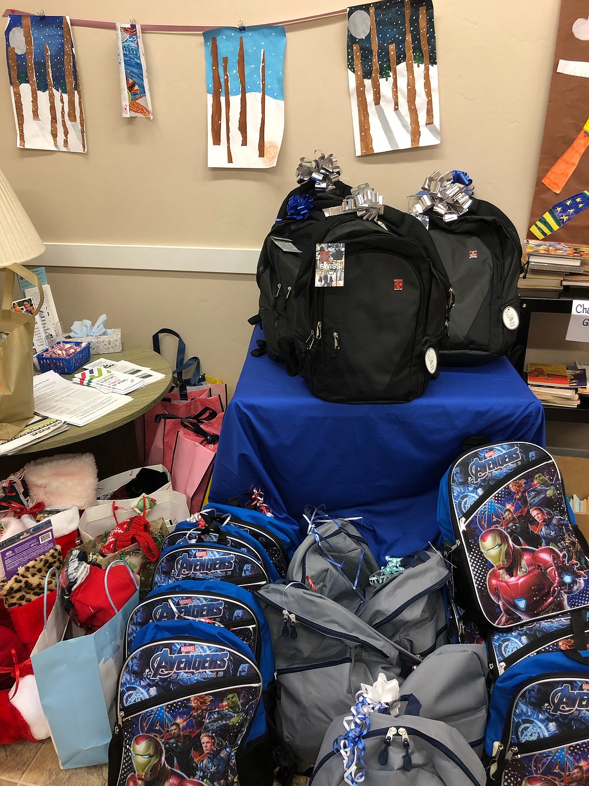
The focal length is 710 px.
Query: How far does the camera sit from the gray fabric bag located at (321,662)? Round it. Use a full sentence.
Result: The camera sees the gray fabric bag located at (321,662) at a depth of 136 centimeters.
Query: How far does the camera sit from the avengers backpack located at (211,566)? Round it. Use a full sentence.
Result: The camera sees the avengers backpack located at (211,566) at a depth of 143 centimeters.
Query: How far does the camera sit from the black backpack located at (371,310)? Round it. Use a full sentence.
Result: The camera sees the black backpack located at (371,310) at a depth of 149 centimeters.
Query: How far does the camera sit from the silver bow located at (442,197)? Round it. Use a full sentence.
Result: The camera sees the silver bow located at (442,197) at a depth of 169 centimeters.
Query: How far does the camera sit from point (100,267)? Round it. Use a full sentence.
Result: The camera sees point (100,267) at a depth of 211 centimeters.
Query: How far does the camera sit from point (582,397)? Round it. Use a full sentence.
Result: The camera sees point (582,397) at a depth of 185 centimeters.
